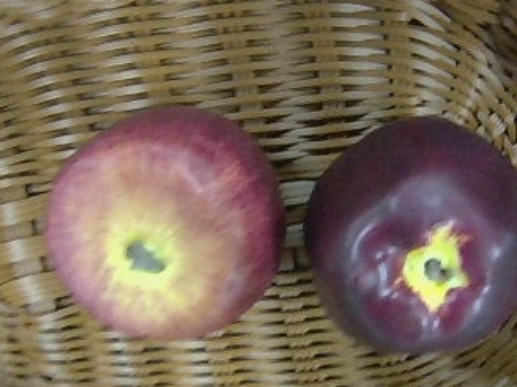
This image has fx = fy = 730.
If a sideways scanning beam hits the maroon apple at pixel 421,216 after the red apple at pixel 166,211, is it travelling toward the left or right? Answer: right
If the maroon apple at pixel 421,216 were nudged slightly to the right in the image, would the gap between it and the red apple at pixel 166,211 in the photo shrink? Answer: no
